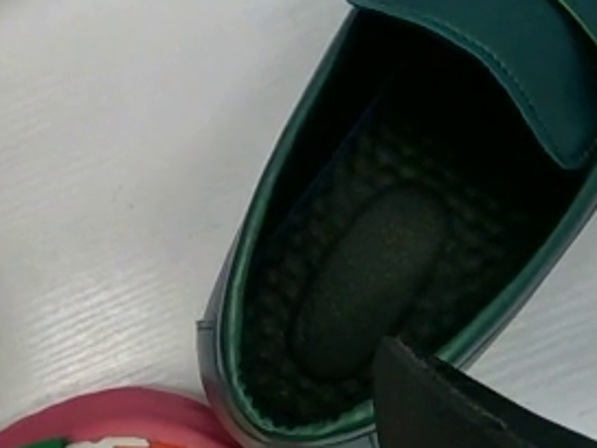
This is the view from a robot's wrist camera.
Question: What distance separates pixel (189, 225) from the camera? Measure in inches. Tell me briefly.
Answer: Depth: 12.7 in.

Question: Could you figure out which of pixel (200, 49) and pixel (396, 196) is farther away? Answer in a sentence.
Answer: Pixel (200, 49) is the farther one.

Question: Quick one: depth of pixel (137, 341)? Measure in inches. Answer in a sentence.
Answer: I'd say 12.5 in.

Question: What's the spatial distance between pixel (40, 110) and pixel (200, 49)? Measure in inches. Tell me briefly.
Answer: Approximately 2.6 in.

